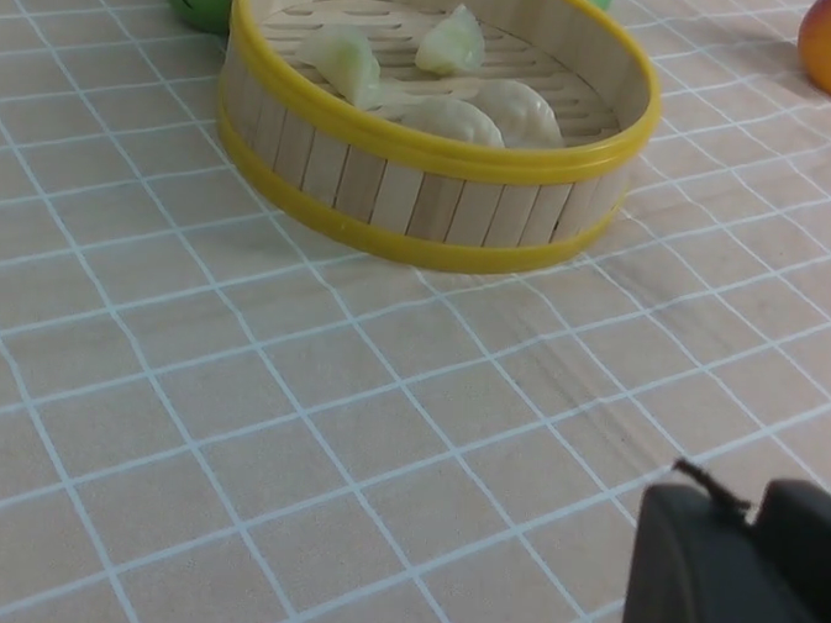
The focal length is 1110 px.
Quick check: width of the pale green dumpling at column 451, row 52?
Just about 1.4in.
